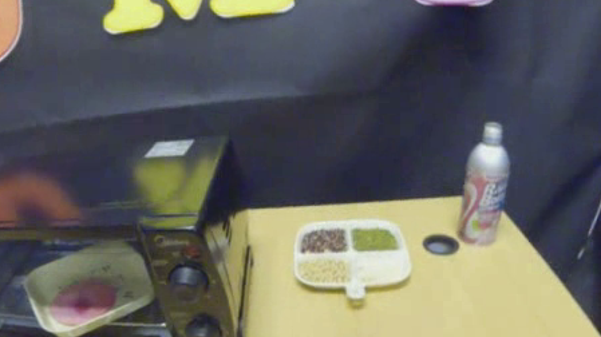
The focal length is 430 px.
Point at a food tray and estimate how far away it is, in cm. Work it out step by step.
Position in the image: (346, 266)
Opposite edges: (293, 260), (410, 260)
Size in pixels = 410 - 293 = 117 px
Real size: about 16.3 cm
Distance = focal length * real size / size in pixels = 430 * 16.3 / 117 = 59.9 cm
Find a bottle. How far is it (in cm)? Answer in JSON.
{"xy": [489, 159], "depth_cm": 53.8}
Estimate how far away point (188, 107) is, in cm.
73.8
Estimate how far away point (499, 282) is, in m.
0.507
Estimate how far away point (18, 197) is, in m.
0.429
